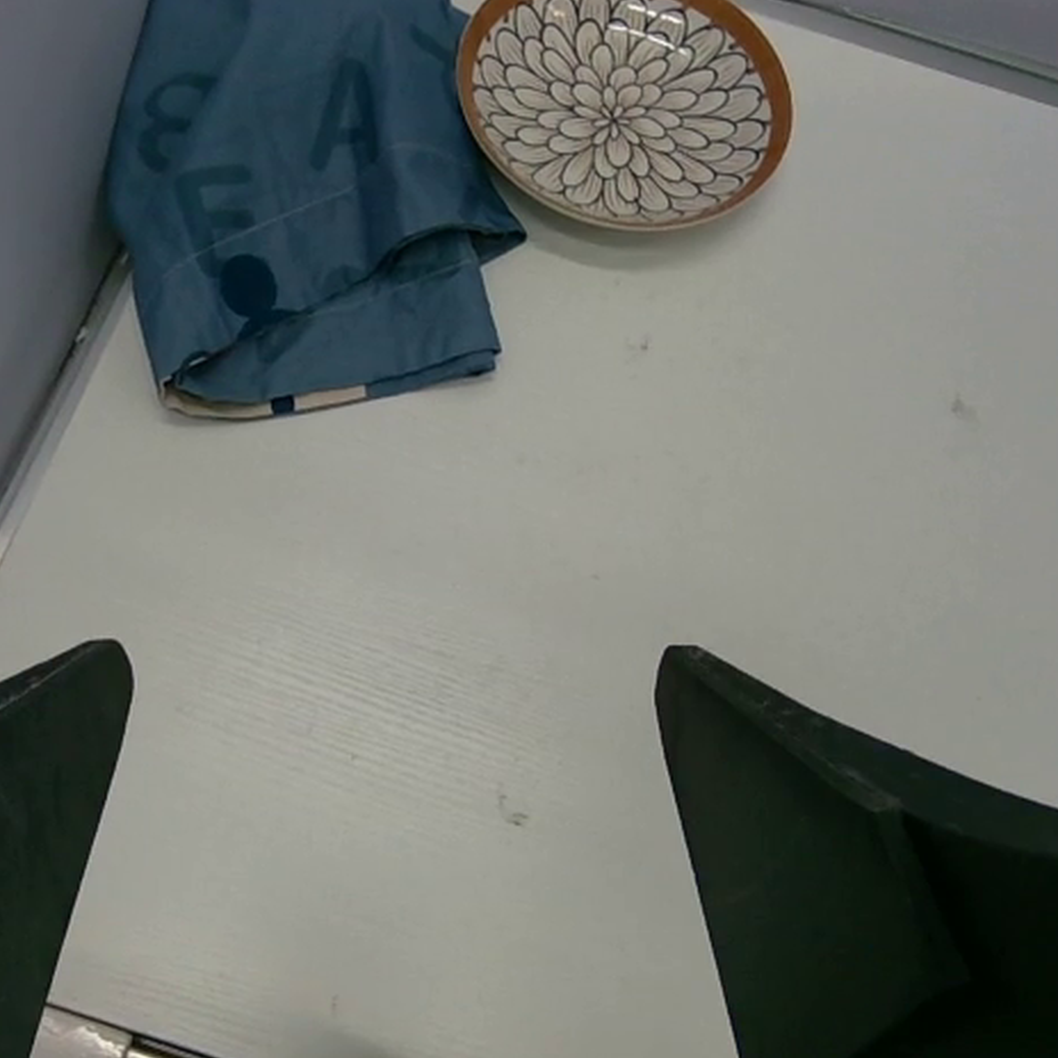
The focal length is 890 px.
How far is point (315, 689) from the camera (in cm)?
44.1
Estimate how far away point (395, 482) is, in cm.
47.5
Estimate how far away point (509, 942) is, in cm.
41.1
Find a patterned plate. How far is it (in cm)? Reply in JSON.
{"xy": [635, 110], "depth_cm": 55.5}
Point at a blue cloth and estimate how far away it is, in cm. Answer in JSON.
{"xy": [311, 217], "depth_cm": 48.3}
